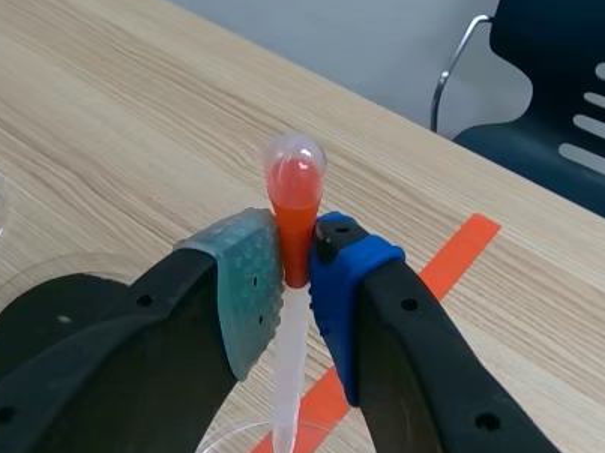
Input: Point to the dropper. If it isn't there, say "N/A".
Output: x=296, y=180
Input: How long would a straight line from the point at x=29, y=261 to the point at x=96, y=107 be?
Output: 0.152 meters
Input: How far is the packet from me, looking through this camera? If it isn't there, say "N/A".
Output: N/A
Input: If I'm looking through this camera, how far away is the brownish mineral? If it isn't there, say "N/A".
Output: N/A
